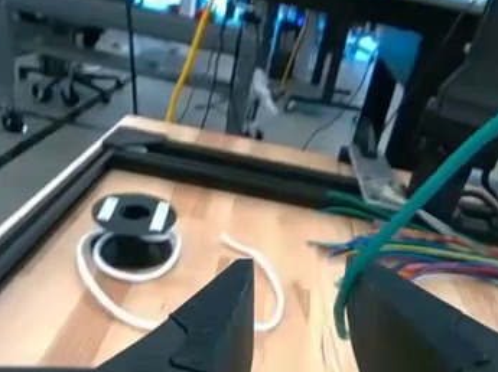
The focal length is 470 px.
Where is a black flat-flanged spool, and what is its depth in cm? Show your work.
Location: (132, 215)
Edges: (104, 232), (169, 232)
Size in the image = 169 − 104 = 65 px
Real size ≈ 4.8 cm
Depth = focal length × real size / size in the image = 470 × 4.8 / 65 = 34.7 cm
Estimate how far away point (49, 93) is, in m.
2.787
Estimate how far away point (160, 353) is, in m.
0.062
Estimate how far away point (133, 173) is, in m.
0.509
